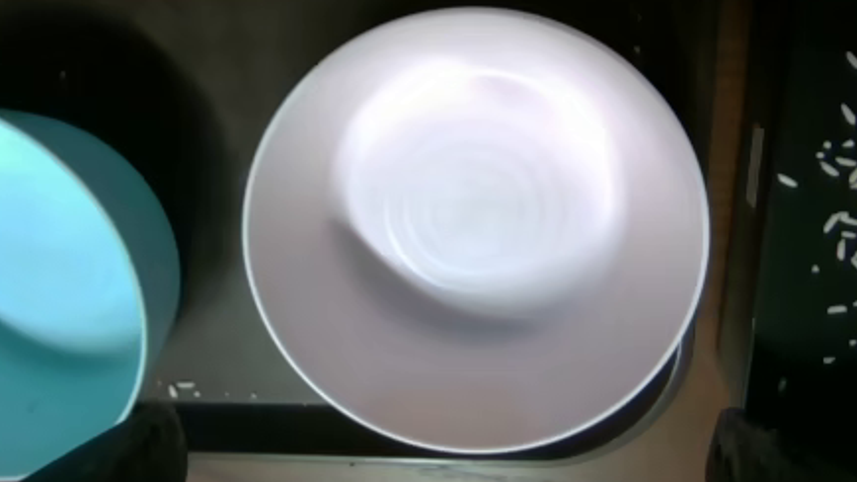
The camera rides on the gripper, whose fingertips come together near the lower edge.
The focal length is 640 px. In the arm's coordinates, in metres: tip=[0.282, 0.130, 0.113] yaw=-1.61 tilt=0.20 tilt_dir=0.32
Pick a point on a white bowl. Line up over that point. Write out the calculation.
White bowl: pixel (476, 204)
Spot straight below the gripper: (466, 247)
Error right in the picture ≈ 0.003 m
Error up in the picture ≈ 0.014 m
Picture right, in the arm's axes = (cos(yaw), sin(yaw)) = (cos(-1.61), sin(-1.61)) = (-0.039, -0.999)
Picture up, in the arm's axes = (-sin(yaw), cos(yaw)) = (0.999, -0.039)
Move = error right × picture right + error up × picture up = 0.003 × (-0.039, -0.999) + 0.014 × (0.999, -0.039) = (0.014, -0.004) m
Goal = tip + move = (0.282, 0.130) + (0.014, -0.004) = (0.296, 0.126) m
Length of the move = √(0.014² + (-0.004)²) = 0.015 m
Lined up to begin with (within 0.02 m)? 0.015 < 0.02, so yes
